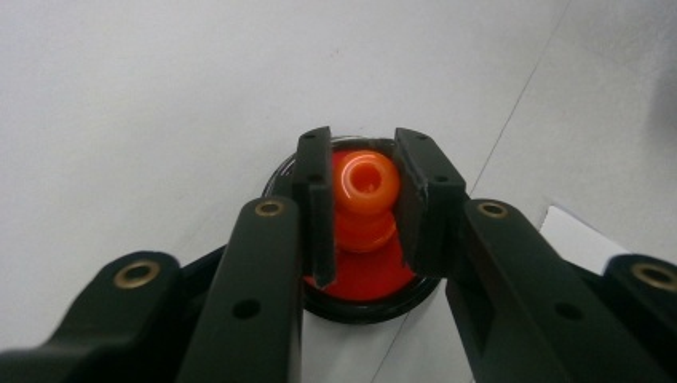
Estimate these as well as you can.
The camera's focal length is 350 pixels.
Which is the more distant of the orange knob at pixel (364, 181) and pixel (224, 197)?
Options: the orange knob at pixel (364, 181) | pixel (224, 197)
pixel (224, 197)
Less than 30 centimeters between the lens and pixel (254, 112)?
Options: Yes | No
Yes
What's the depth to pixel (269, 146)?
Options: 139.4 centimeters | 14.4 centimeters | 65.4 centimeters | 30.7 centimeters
14.4 centimeters
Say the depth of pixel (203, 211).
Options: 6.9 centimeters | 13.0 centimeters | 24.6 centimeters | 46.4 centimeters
13.0 centimeters
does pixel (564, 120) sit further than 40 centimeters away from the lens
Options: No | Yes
No
